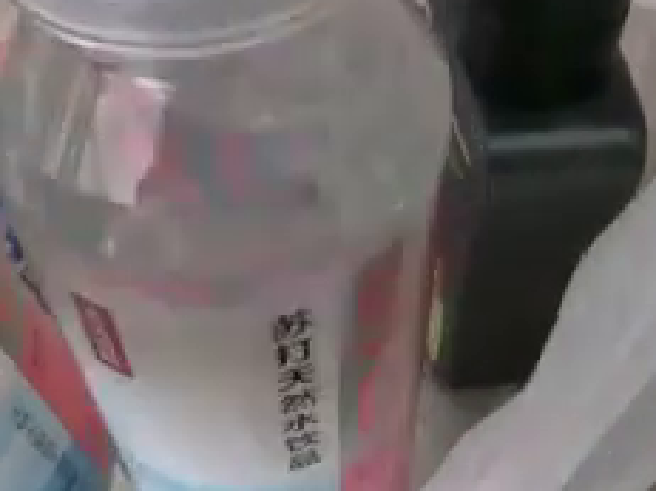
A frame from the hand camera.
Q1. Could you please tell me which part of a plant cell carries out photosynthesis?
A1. Photosynthesis takes place in the chloroplasts.

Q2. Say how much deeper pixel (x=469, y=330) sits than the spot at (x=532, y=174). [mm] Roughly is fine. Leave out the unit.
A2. 42

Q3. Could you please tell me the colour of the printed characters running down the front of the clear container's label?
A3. The printed characters are black.

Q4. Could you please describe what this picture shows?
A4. A clear plastic bottle with a white, red and pale blue label stands in front of a dark object with a boxy lower part, with a similarly coloured label partly visible at the left and a pale, whitish material at the lower right.

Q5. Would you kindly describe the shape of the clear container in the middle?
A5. It is roughly cylindrical, with rounded shoulders near the top.

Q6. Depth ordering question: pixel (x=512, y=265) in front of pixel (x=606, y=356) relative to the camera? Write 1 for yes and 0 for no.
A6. 0

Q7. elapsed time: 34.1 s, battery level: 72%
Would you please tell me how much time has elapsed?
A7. The elapsed time is 34.1 seconds.

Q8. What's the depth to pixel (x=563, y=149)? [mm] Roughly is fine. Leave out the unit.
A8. 171

